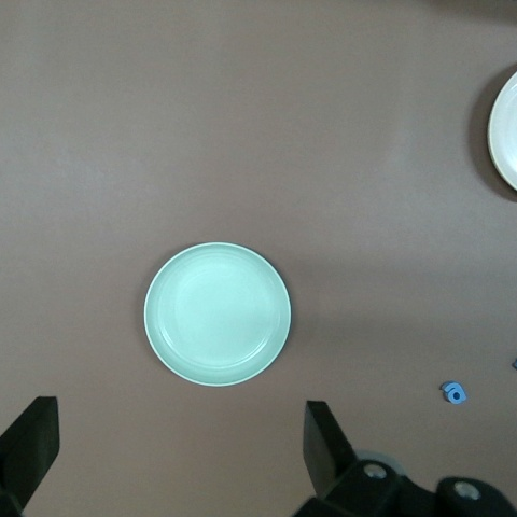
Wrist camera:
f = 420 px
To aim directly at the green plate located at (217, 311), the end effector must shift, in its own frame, down.
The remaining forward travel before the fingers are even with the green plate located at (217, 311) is 425 millimetres.
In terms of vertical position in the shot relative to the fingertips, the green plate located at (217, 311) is further up.
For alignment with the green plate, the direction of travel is right.
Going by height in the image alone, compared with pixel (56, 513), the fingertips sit higher.
